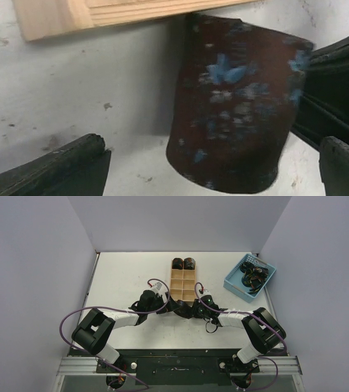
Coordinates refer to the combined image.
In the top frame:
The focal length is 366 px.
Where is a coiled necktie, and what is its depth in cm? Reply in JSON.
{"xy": [233, 115], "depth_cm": 15.3}
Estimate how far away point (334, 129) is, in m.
0.225
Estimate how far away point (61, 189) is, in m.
0.107
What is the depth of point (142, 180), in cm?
20.6
